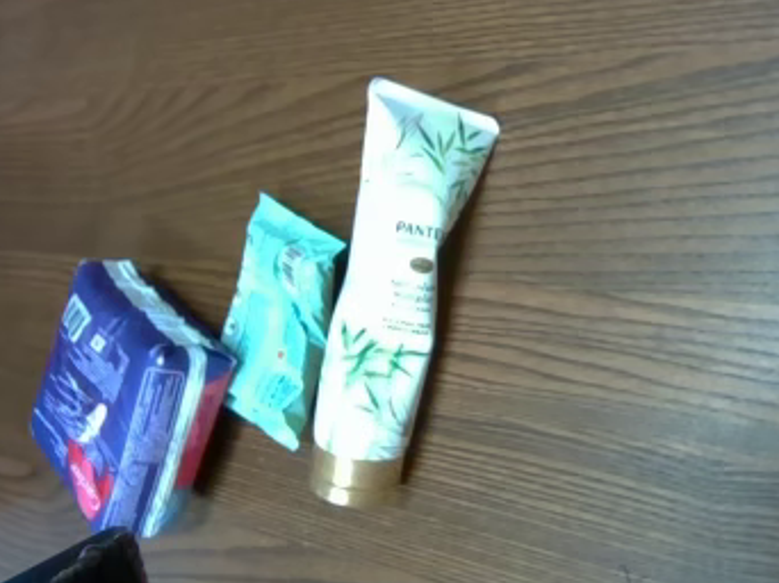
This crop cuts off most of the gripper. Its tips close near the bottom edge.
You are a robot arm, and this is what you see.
Question: Is the packet at column 274, row 333 leftward or rightward of the gripper?
Answer: left

Question: How far is the white tube at column 427, row 140 displaced sideways from the gripper fingers (m)?
Answer: left 0.037

Question: Tell me how much farther the gripper must advance to line up with the white tube at column 427, row 140. Use m. Number only.
Answer: 0.294

Question: How far must the end effector move forward until its tips are level with the packet at column 274, row 333 (m)? Number only.
Answer: 0.306

